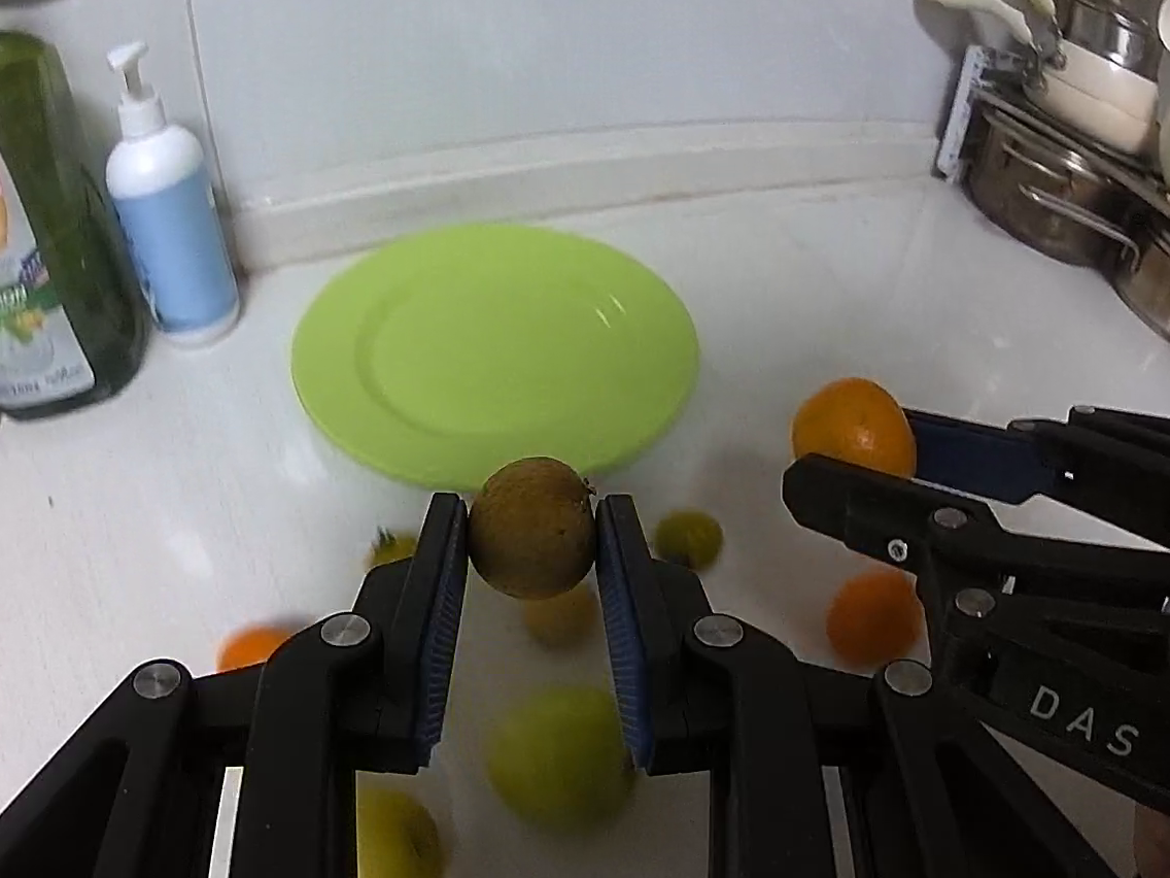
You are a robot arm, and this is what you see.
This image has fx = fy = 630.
* **the green plate range from camera:** 0.35m
* **distance camera to the white counter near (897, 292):** 0.42m
* **the dish soap bottle z distance from camera:** 0.23m
* **the white counter → the brown kiwi near (535, 529) length:** 0.42m
* **the brown kiwi depth:** 0.11m
* **breadth of the brown kiwi:** 0.02m
